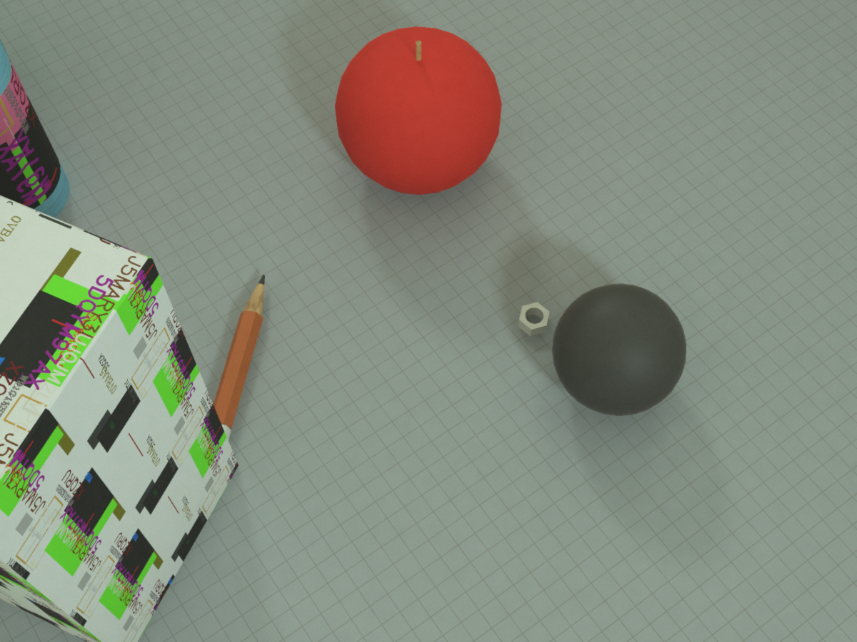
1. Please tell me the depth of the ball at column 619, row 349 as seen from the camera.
0.432 m
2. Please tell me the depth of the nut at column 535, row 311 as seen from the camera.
0.498 m
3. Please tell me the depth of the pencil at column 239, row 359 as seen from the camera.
0.477 m
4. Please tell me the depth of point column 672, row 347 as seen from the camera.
0.439 m
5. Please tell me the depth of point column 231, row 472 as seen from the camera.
0.458 m
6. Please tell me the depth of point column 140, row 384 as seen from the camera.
0.339 m
